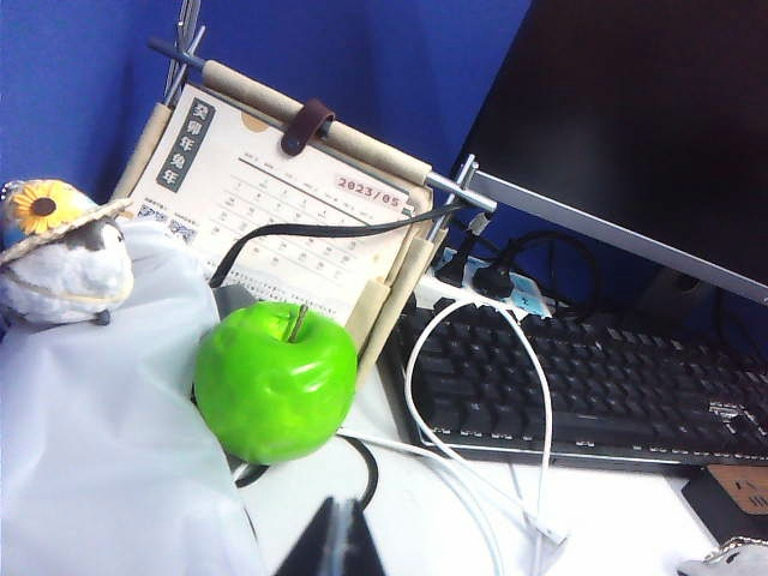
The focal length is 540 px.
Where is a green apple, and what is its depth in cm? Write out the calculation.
Pixel: (276, 371)
Endpoints: (267, 464), (282, 302)
Span in pixels = sqrt((282 - 267)^2 + (464 - 302)^2) = 163 px
Real span: about 8.1 cm
Depth = focal length * real span / span in pixels = 540 * 8.1 / 163 = 26.8 cm
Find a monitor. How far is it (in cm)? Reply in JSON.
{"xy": [619, 129], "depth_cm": 39.4}
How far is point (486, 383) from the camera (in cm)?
37.9
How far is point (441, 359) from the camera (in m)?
0.38
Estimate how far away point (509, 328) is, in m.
0.45
